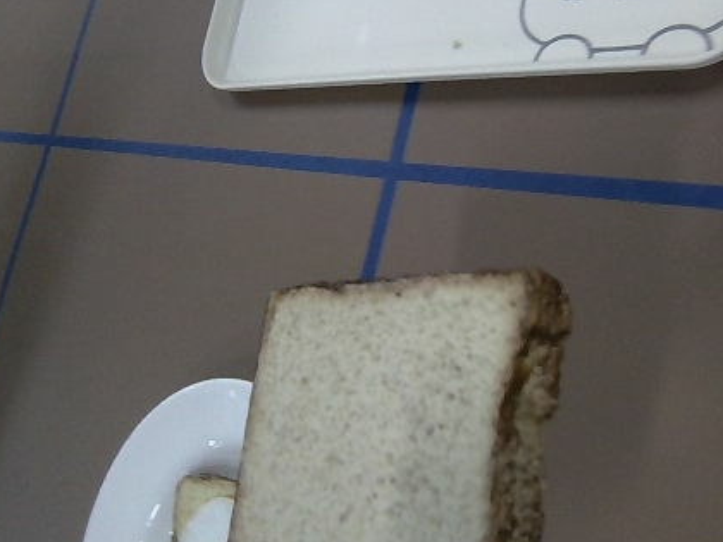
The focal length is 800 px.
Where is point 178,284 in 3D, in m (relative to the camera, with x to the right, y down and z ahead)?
(-0.122, 0.009, 0.545)

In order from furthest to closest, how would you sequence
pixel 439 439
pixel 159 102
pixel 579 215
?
pixel 159 102 → pixel 579 215 → pixel 439 439

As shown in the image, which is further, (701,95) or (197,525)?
(197,525)

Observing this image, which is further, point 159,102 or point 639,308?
point 159,102

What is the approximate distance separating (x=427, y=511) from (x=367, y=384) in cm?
2.7

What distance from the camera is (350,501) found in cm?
15.4

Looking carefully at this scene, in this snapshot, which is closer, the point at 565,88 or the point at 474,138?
the point at 565,88

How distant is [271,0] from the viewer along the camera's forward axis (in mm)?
544

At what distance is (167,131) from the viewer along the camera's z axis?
595 mm

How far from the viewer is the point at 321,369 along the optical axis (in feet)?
0.54

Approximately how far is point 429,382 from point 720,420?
198mm

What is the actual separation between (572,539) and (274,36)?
365 mm

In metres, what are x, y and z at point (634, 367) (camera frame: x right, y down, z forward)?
(0.113, 0.040, 0.326)

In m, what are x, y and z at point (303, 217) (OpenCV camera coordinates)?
(-0.034, -0.032, 0.477)

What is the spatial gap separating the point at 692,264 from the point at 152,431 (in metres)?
0.31

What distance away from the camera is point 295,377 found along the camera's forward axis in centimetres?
16.9

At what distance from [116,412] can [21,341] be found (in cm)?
15.5

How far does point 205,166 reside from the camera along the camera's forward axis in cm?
55.5

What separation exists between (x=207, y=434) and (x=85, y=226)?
0.865 ft

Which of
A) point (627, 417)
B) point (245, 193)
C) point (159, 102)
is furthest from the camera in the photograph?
point (159, 102)

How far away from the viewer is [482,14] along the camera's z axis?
41.6 cm

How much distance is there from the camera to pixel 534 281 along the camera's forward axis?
0.477 feet

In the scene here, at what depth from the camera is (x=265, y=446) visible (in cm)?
16.8
